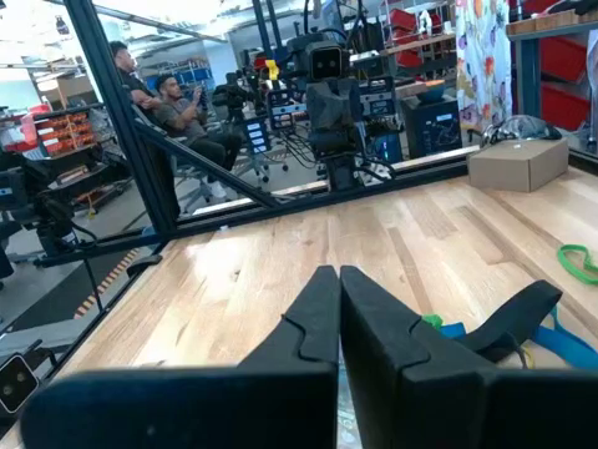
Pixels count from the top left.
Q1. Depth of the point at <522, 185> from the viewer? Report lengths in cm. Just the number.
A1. 59.2

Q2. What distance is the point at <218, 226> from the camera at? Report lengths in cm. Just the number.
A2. 79.4

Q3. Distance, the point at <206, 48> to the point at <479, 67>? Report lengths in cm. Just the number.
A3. 278.4

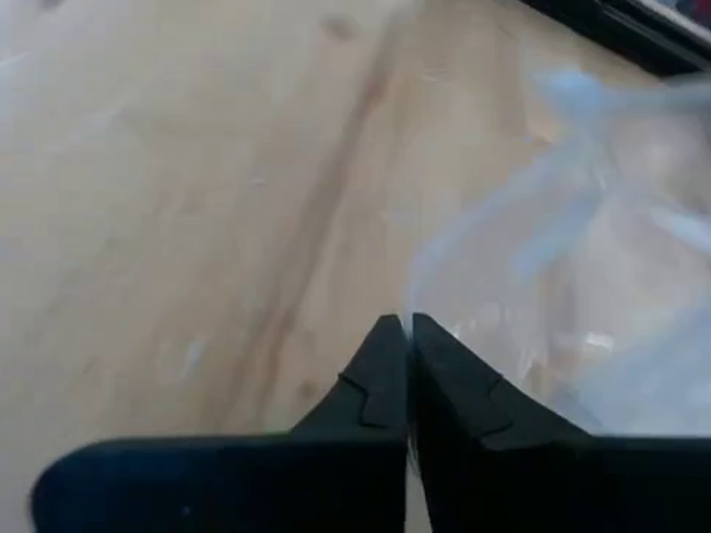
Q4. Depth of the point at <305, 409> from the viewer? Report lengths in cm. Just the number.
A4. 13.5

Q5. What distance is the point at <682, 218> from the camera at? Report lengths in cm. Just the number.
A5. 28.0

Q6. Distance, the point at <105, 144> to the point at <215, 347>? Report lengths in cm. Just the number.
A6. 7.9

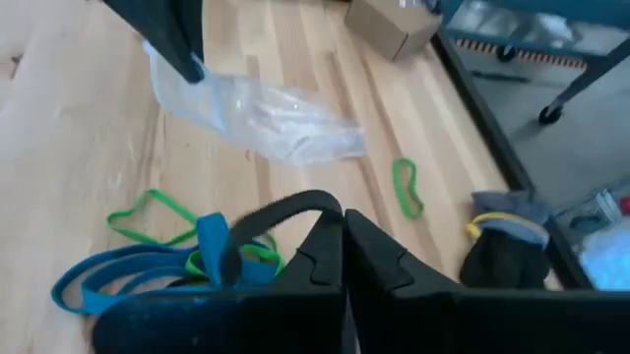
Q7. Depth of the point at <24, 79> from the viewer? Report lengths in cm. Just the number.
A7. 29.9

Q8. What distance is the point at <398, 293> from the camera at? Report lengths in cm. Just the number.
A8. 5.9

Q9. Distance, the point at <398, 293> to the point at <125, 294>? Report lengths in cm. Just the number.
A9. 21.5

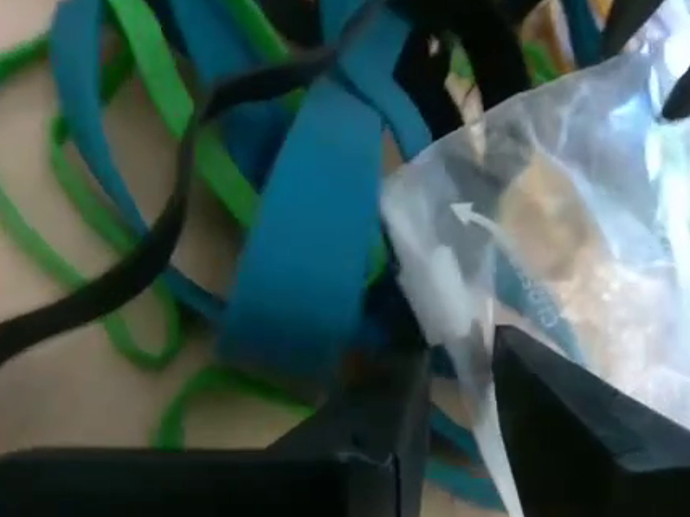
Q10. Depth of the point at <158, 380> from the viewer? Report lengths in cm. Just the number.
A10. 9.2

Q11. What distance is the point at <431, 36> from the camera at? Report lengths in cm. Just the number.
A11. 12.7

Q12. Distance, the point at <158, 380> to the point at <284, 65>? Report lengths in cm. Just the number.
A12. 6.1

